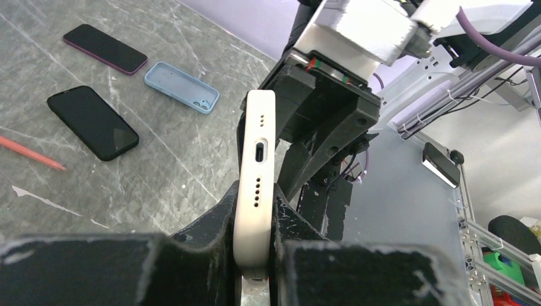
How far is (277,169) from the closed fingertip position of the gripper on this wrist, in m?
0.449

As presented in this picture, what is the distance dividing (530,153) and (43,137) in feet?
5.037

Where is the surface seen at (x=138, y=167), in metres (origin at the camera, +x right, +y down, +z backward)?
(-0.230, 0.023, -0.481)

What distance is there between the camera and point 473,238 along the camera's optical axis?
78.4 centimetres

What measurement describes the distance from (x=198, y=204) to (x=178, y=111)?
0.686ft

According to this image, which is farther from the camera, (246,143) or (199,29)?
(199,29)

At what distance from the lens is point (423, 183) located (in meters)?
0.819

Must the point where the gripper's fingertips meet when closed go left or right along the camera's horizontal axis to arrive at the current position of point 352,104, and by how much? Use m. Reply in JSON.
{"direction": "right", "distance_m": 0.065}

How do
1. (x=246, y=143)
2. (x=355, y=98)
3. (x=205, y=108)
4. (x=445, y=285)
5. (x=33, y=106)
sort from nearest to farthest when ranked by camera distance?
(x=445, y=285) < (x=246, y=143) < (x=355, y=98) < (x=33, y=106) < (x=205, y=108)

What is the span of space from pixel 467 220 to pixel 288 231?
3.078 ft

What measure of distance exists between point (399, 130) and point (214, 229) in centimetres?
93.4

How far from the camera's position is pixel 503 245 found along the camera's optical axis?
79.6 cm

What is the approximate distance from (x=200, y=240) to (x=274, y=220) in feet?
0.093

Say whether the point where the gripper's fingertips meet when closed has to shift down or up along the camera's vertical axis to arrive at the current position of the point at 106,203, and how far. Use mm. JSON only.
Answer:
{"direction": "down", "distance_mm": 59}

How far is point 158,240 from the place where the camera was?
0.117 feet

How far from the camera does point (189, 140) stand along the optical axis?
0.553 meters

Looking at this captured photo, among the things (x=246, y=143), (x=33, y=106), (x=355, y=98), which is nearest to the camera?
(x=246, y=143)

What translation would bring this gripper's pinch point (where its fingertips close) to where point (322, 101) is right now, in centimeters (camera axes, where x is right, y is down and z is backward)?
(4.5, -5.7, -5.5)

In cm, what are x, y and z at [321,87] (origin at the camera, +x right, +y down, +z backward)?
(3.6, -4.7, -19.1)

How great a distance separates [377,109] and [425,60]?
35.4 centimetres

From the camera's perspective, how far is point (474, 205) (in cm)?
135.6

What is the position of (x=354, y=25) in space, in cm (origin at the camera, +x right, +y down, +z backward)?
(4.1, -6.3, -13.3)

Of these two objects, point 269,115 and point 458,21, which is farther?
point 458,21

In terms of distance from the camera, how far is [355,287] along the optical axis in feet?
0.104

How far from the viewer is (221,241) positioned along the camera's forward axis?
0.239 ft

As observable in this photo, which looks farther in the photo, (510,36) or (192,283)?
(510,36)

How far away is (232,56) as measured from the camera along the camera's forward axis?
738 mm
